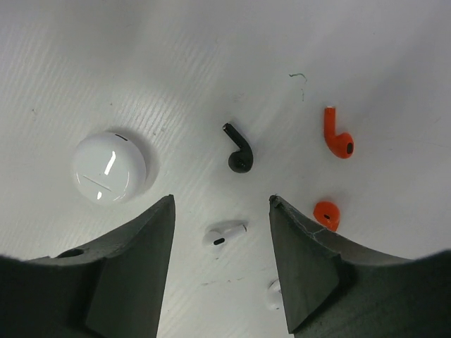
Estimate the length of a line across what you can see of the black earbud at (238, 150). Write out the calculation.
True size: about 2.8 cm
Edges: (236, 129), (242, 173)
Apparent size = sqrt((242 - 236)^2 + (173 - 129)^2) = 44 px
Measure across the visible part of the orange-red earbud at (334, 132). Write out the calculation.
True size: about 2.9 cm
Edges: (324, 114), (348, 157)
Apparent size = sqrt((348 - 324)^2 + (157 - 114)^2) = 49 px
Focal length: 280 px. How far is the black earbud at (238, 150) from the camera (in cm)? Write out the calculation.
Depth = focal length * true size / apparent size = 280 * 2.8 / 44 = 17.8 cm
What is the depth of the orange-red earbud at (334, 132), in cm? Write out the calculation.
Depth = focal length * true size / apparent size = 280 * 2.9 / 49 = 16.6 cm
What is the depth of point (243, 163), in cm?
17.2
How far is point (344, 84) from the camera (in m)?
0.161
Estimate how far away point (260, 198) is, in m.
0.186
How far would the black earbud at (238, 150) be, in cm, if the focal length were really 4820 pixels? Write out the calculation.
Depth = focal length * true size / apparent size = 4820 * 2.8 / 44 = 306.7 cm
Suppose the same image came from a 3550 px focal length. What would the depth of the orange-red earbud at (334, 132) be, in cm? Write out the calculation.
Depth = focal length * true size / apparent size = 3550 * 2.9 / 49 = 210.1 cm
